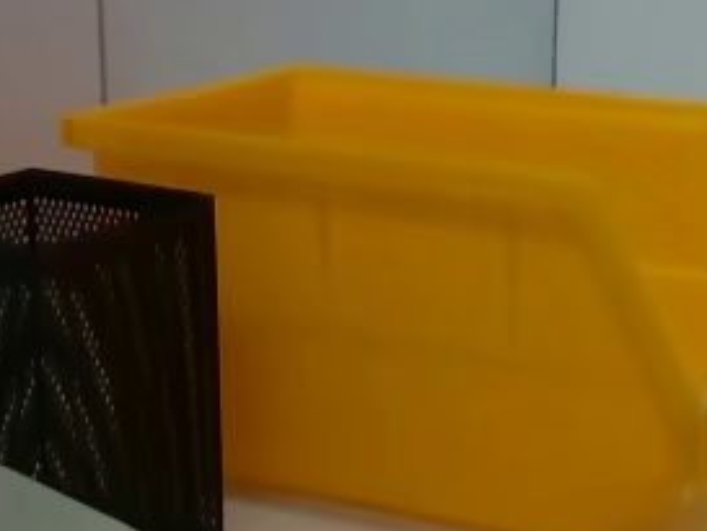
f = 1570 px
depth of the spot at (117, 242)
[millimeters] Leave out the unit.
427
What is the depth value of the spot at (402, 213) in millimeters? Leave out the unit.
467
Estimate the camera's range to the spot at (402, 34). [millimeters] Leave out the unit.
813
camera to the spot at (32, 146) distance pls
[millimeters] Leave out the unit.
610
Estimate, in the real 3D scene, the distance from the spot at (99, 112) to the spot at (32, 146). [millimeters] Leave out the unit.
95
camera to the spot at (436, 200) distance pls
[millimeters] Leave out the unit.
459
What is the depth value of the spot at (99, 112) in millimeters? Leave out the unit.
523
